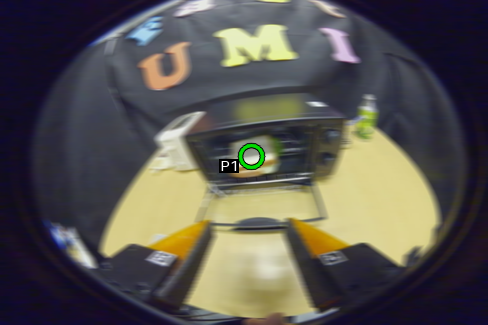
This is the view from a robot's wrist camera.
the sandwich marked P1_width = 10cm.
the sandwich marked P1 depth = 29cm.
